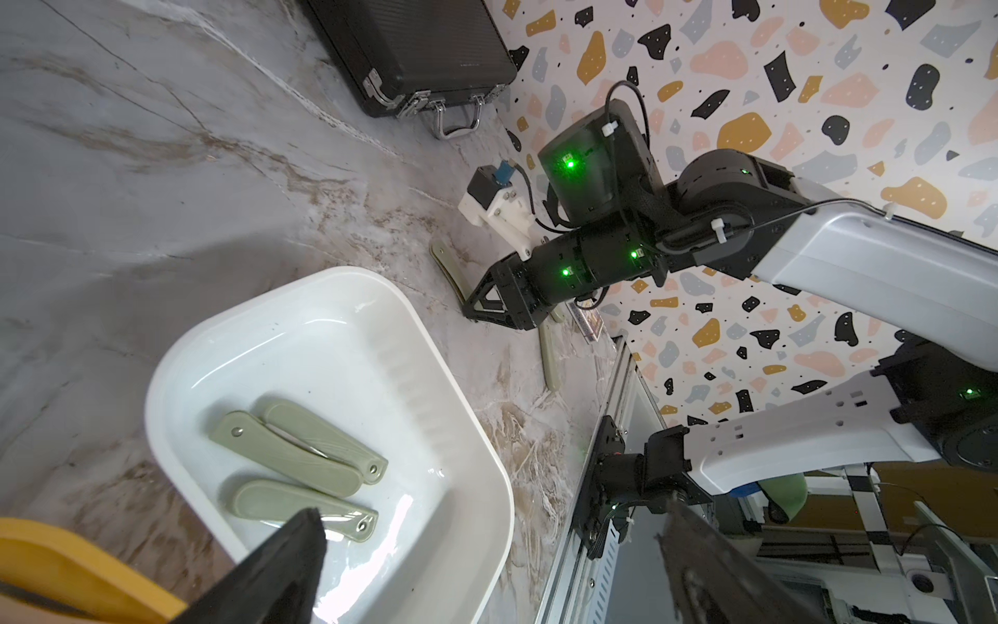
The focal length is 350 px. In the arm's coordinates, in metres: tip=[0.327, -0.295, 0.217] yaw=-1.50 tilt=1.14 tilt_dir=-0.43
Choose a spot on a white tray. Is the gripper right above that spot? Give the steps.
White tray: at (327, 343)
Spot straight below the gripper: (267, 516)
Error right in the picture ≈ 0.015 m
Error up in the picture ≈ 0.114 m
Picture right, in the arm's axes = (cos(yaw), sin(yaw)) = (cos(-1.50), sin(-1.50)) = (0.071, -0.997)
Picture up, in the arm's axes = (-sin(yaw), cos(yaw)) = (0.997, 0.071)
Move = error right × picture right + error up × picture up = 0.015 × (0.071, -0.997) + 0.114 × (0.997, 0.071) = (0.115, -0.007) m
Goal = tip + move = (0.327, -0.295) + (0.115, -0.007) = (0.442, -0.302) m
Length of the move = √(0.115² + (-0.007)²) = 0.115 m
Lined up (within 0.02 m)? 0.115 ≥ 0.02, so no
